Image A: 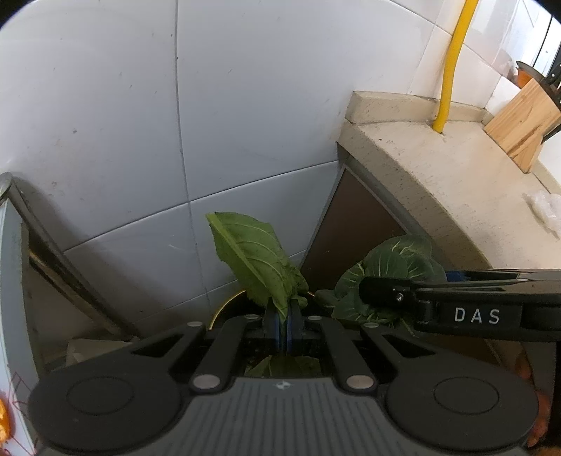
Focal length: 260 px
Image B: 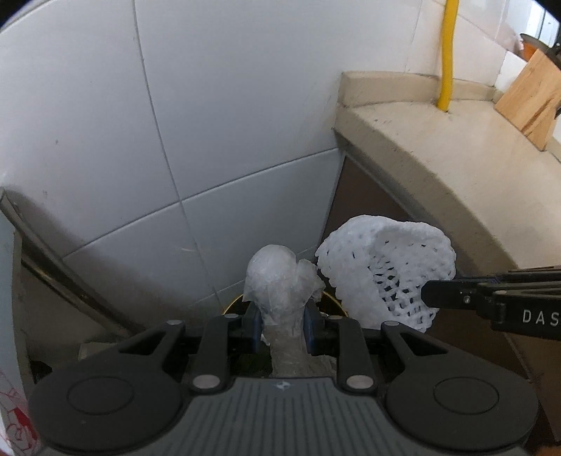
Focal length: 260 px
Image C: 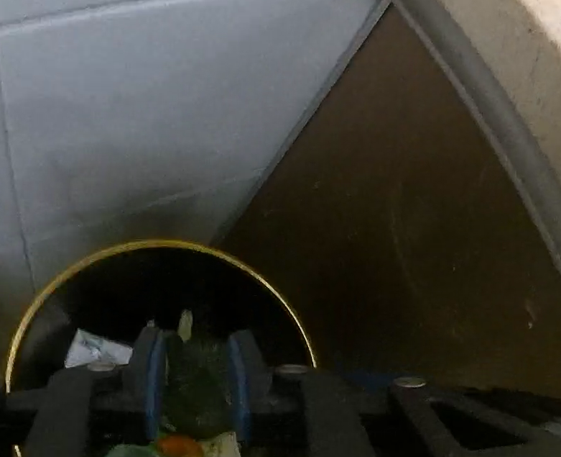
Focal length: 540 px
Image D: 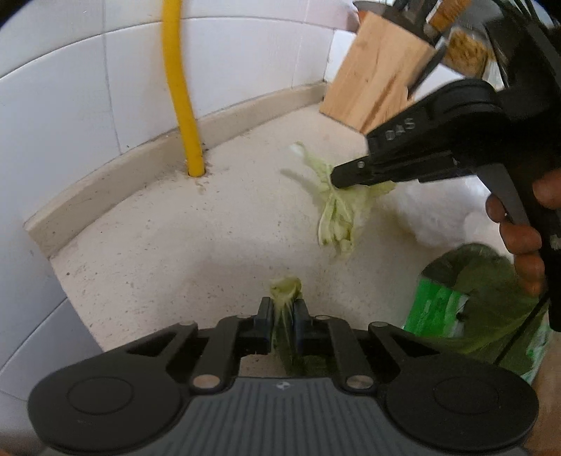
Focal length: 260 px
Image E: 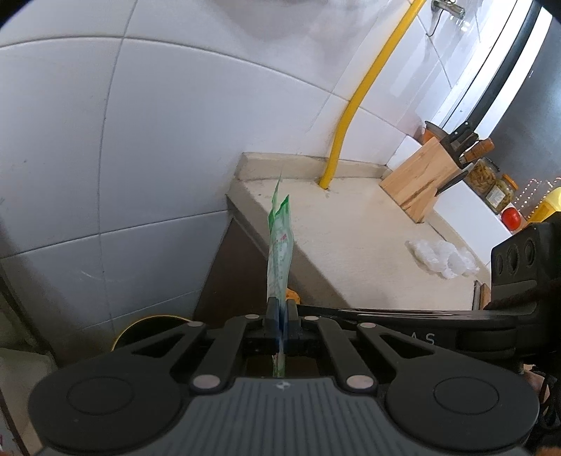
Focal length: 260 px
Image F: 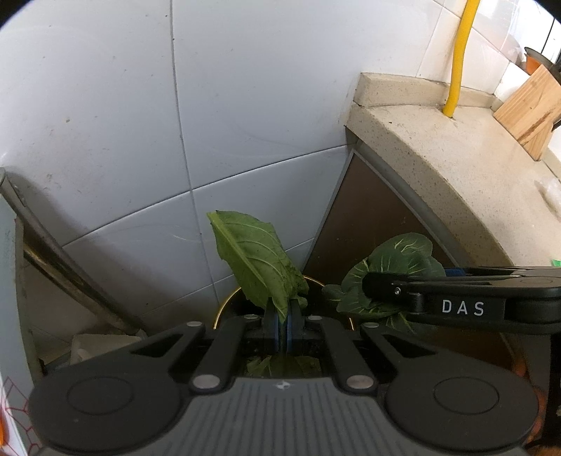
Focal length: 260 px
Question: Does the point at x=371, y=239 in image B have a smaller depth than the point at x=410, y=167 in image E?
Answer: Yes

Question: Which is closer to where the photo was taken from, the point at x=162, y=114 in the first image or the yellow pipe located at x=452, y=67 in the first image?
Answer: point at x=162, y=114 in the first image

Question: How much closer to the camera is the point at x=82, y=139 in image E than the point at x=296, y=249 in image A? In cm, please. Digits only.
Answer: 31.9

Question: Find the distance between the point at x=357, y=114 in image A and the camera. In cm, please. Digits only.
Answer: 28.9

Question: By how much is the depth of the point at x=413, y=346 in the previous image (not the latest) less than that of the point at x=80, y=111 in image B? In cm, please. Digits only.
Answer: 7.6

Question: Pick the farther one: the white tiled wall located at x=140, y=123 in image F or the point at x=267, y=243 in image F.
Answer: white tiled wall located at x=140, y=123 in image F

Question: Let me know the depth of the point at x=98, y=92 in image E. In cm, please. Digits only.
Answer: 17.6

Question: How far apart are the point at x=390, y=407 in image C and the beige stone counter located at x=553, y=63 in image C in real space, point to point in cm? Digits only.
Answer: 18.9

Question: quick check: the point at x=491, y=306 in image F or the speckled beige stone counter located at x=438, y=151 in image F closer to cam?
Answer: point at x=491, y=306 in image F

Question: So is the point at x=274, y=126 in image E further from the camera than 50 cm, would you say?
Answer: No

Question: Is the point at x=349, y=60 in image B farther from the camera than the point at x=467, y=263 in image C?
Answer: No

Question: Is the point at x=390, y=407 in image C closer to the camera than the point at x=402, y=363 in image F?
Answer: No

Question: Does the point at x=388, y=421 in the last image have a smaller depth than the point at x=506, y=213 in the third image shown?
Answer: Yes

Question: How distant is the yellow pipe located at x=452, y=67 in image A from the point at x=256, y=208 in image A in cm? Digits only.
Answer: 39.5

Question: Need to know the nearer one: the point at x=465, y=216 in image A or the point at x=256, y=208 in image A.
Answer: point at x=465, y=216 in image A

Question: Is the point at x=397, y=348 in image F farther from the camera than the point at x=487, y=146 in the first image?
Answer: No

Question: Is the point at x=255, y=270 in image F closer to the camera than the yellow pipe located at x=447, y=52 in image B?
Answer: Yes

